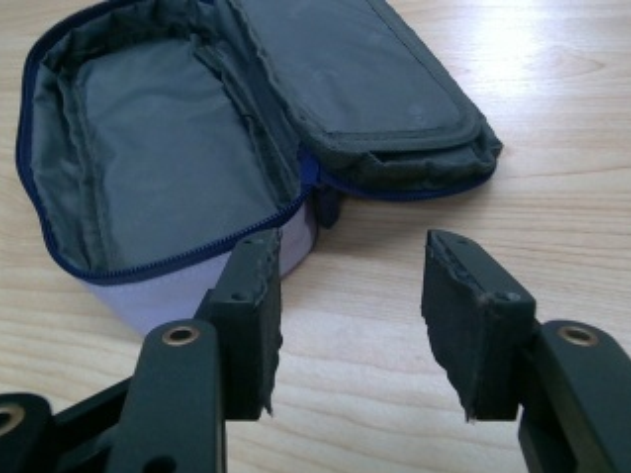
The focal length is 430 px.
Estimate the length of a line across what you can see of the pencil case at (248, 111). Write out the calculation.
Physical size ≈ 20.9 cm
Opposite edges: (36, 208), (416, 36)
Size in pixels = √((416 - 36)² + (208 - 36)²) = 417 px
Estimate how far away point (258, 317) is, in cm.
7.4
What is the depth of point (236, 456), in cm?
15.5
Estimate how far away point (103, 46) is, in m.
0.28
